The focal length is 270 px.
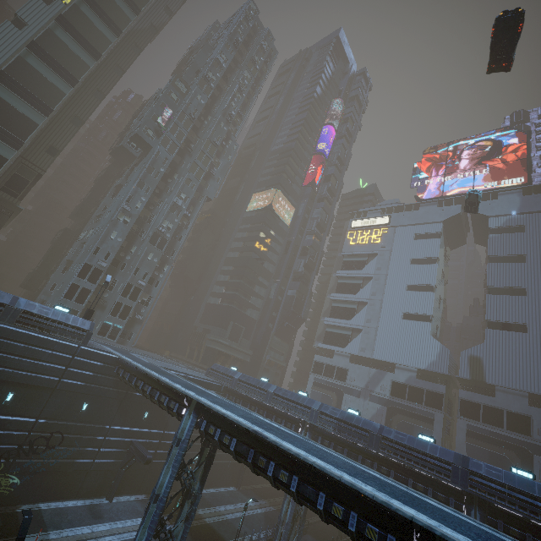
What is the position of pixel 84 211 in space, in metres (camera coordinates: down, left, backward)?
(-10.86, 34.30, -50.00)

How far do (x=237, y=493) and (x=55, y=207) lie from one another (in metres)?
79.5

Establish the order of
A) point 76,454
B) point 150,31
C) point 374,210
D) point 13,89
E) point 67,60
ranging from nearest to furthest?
point 76,454 < point 13,89 < point 67,60 < point 150,31 < point 374,210

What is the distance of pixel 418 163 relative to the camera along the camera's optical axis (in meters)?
66.8

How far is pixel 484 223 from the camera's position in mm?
53719

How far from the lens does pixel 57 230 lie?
72438mm

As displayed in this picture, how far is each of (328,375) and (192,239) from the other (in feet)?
146

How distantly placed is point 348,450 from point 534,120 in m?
105

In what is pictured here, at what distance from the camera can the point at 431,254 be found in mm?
54125

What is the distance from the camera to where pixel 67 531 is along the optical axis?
65.6 feet

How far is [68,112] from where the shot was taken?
3912cm

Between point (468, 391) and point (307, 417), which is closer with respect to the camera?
point (307, 417)

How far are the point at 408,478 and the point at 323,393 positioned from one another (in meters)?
32.8

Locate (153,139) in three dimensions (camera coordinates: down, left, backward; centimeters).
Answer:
(-2147, 1925, -4447)

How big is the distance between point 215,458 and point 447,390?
37163 millimetres

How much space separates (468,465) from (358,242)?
170 feet

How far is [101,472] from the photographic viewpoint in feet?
82.4

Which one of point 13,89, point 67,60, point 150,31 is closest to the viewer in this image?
point 13,89

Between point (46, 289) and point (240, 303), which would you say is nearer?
point (46, 289)

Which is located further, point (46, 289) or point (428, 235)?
point (428, 235)

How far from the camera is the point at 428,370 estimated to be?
44.8 m

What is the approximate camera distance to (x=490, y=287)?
45656 millimetres

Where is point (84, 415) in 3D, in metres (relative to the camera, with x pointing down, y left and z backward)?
(12.91, 16.60, -24.09)
